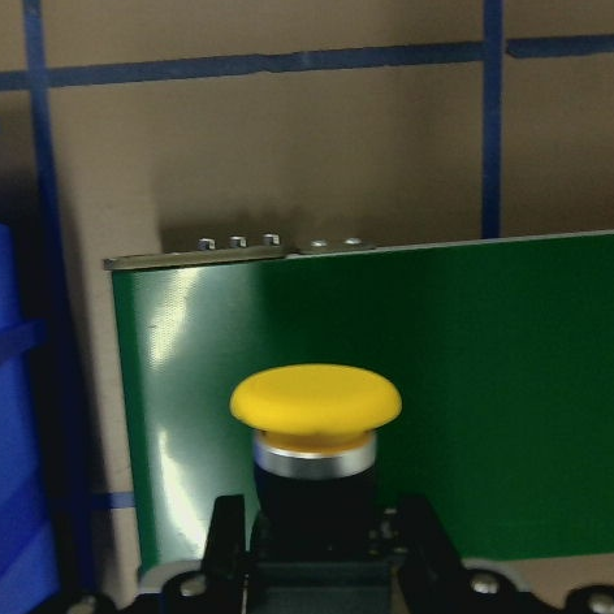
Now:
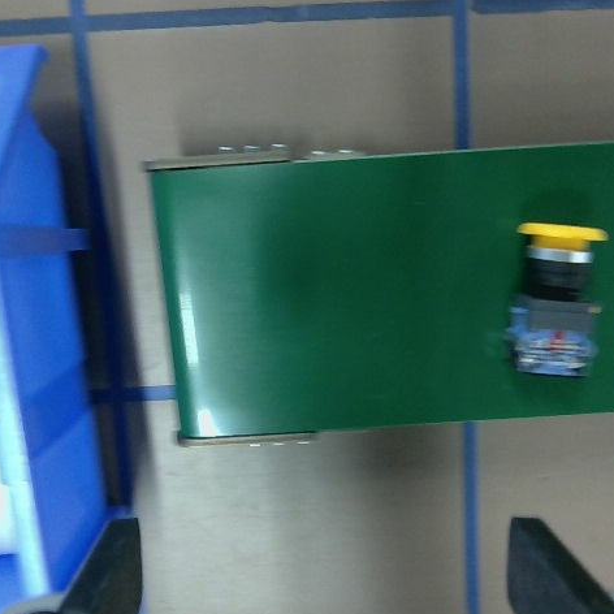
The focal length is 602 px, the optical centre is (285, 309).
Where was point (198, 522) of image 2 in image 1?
out of view
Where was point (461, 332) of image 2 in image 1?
hidden
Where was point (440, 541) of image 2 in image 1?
out of view
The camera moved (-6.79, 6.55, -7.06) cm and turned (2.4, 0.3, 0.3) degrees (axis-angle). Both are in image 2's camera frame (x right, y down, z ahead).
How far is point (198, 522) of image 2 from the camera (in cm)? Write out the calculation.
Match in image 1: out of view, so can't triangulate
Depth by eye ~ 41.3 cm
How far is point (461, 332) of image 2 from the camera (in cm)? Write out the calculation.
Match in image 1: hidden, so can't triangulate
Depth by eye ~ 32.6 cm
